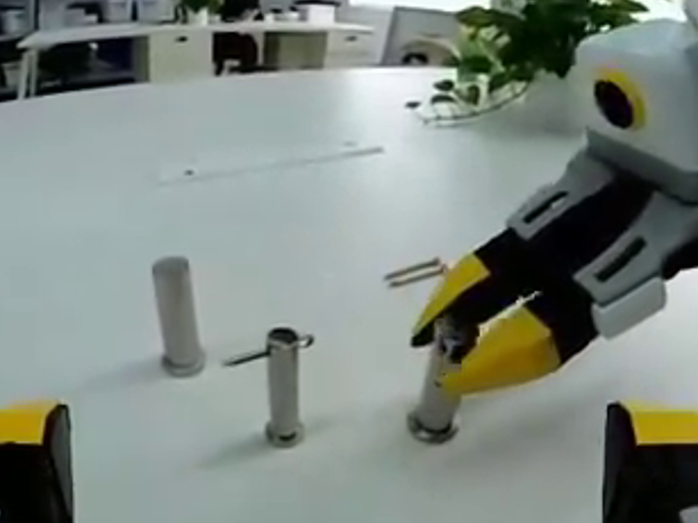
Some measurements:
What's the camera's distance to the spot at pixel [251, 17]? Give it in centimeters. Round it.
Around 344 cm

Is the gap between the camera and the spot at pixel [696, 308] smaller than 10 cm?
No

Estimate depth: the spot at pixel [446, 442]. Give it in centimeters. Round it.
Around 23 cm

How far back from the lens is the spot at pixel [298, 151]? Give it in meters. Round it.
Around 0.60 m

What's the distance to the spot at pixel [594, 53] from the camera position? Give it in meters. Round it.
Around 0.17 m

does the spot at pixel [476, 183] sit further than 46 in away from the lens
No

